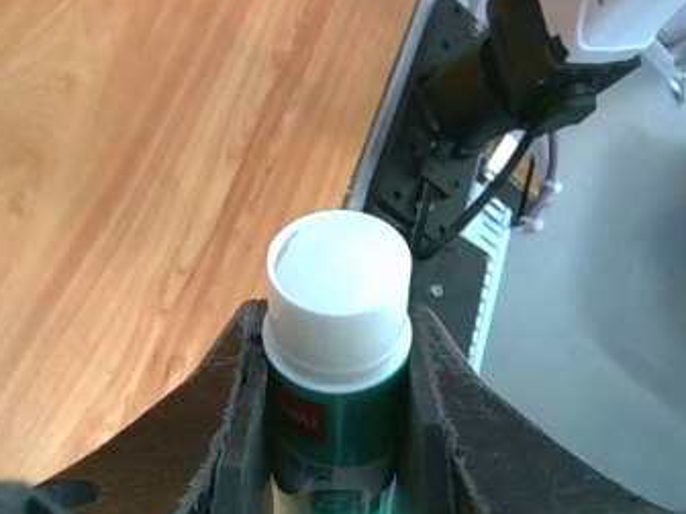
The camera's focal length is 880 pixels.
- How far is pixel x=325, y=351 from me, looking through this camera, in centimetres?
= 10.9
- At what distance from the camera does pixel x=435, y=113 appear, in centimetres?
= 58.1
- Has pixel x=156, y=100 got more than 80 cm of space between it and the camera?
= No
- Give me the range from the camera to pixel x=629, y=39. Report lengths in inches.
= 18.3
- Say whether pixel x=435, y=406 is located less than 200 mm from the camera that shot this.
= Yes
